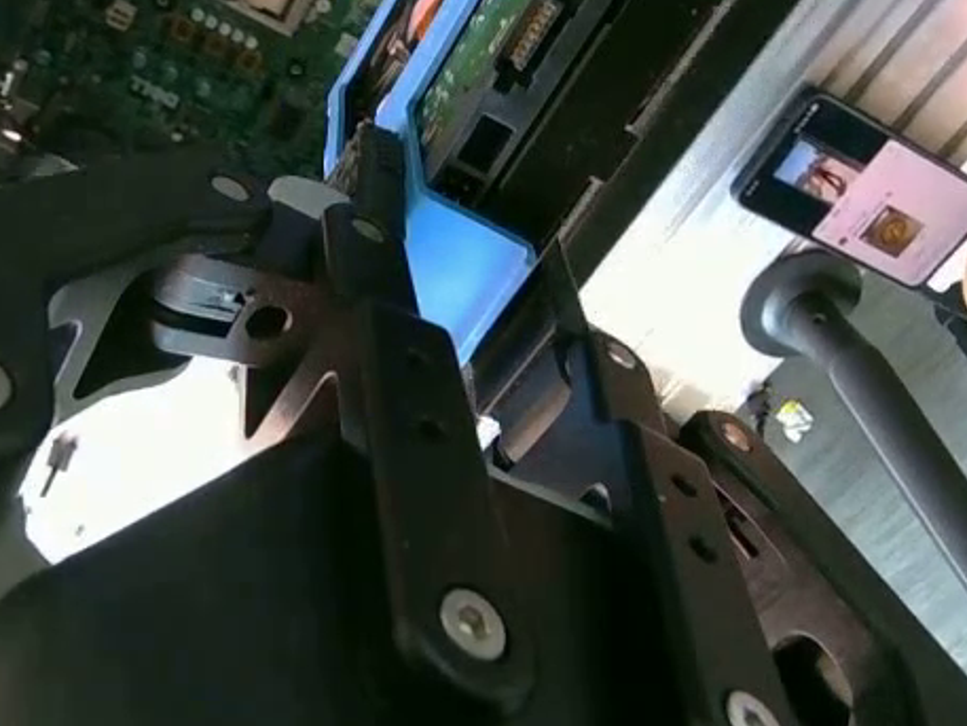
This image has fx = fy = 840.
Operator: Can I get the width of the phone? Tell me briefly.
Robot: A gripper closing on the phone needs an opening of about 3.0 inches.
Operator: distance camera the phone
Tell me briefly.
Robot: The estimated depth of the phone from the camera is 19.7 inches.
